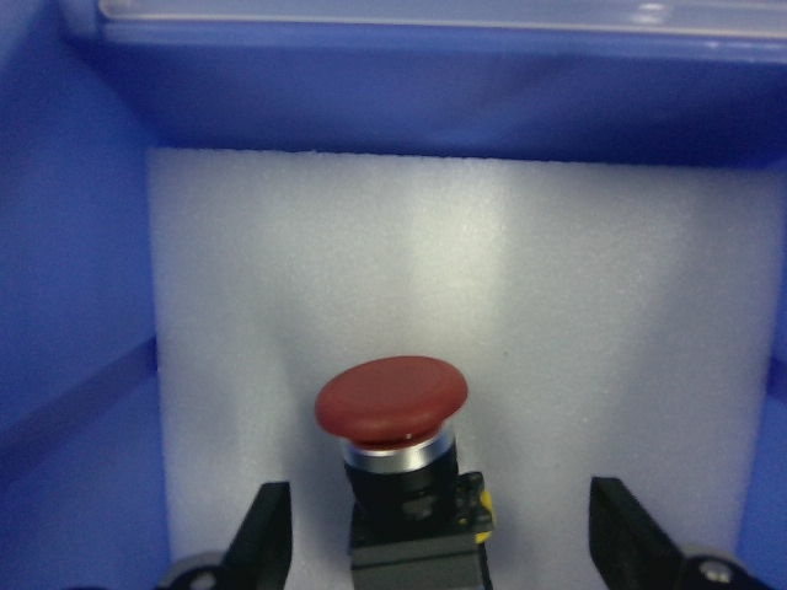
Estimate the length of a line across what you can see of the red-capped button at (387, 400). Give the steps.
Actual span ~ 3.8 cm
Endpoints: (317, 407), (466, 394)
Span in the image = sqrt((466 - 317)**2 + (407 - 394)**2) = 150 px
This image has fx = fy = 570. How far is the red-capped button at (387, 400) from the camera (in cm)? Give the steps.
Distance from the camera = focal length * actual span / span in the image = 570 * 3.8 / 150 = 14.4 cm
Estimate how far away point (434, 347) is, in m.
0.163
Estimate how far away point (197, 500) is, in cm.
17.4
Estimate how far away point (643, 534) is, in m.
0.113
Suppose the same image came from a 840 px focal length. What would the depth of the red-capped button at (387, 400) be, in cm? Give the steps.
Distance from the camera = focal length * actual span / span in the image = 840 * 3.8 / 150 = 21.3 cm
